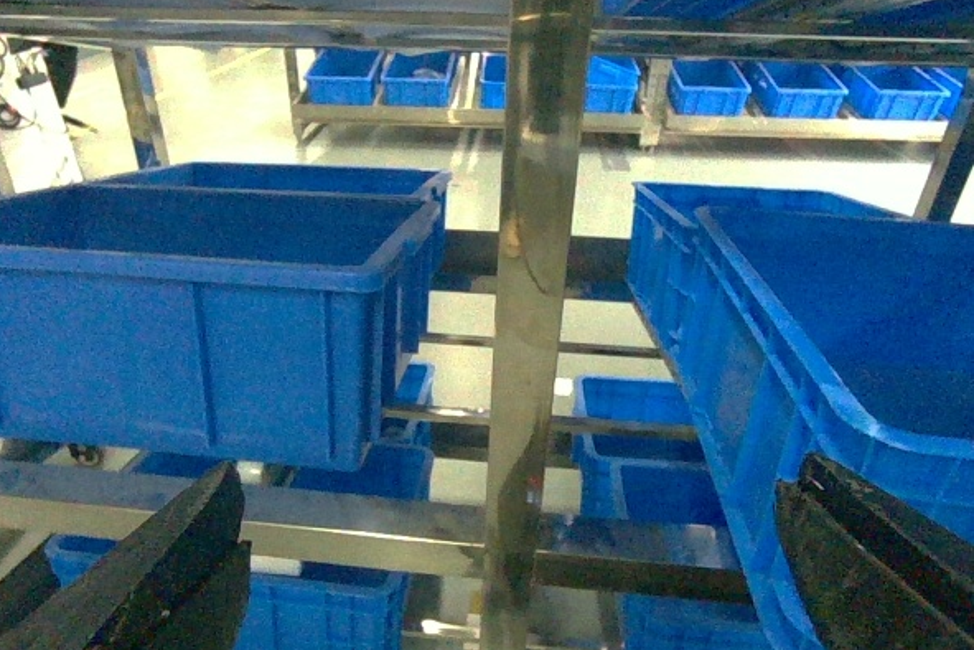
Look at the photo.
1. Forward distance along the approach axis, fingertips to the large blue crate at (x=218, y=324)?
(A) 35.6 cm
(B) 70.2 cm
A
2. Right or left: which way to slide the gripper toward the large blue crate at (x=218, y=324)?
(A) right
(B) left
B
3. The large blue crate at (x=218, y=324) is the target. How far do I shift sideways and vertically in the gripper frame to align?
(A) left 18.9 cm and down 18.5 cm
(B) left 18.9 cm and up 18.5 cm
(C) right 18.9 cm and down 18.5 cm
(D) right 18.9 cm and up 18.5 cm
A
